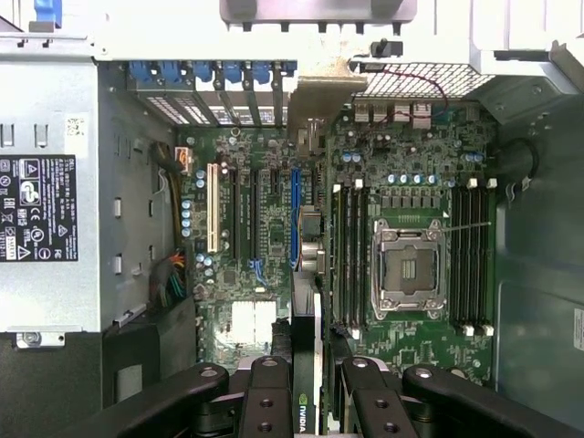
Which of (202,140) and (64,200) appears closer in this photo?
(64,200)

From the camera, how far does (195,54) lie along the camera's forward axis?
21.0 centimetres

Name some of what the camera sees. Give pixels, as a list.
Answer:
- gpu (306, 401)

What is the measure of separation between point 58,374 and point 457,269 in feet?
1.145

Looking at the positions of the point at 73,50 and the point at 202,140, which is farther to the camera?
the point at 202,140

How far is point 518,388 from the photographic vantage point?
13.13 inches

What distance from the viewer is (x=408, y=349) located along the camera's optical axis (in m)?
0.369

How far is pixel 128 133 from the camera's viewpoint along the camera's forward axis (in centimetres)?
25.6

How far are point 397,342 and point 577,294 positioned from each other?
16.3 centimetres

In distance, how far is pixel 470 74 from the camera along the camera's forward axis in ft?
0.869

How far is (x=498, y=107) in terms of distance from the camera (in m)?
0.300

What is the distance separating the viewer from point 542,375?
0.992 ft

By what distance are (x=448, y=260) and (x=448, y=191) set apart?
7.1 cm

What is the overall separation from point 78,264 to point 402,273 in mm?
285

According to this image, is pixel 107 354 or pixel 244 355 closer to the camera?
pixel 107 354

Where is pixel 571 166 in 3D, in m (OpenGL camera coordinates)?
(0.211, 0.043, -0.267)

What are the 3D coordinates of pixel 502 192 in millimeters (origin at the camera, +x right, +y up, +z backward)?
(212, 30, -358)

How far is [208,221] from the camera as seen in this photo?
1.150 ft
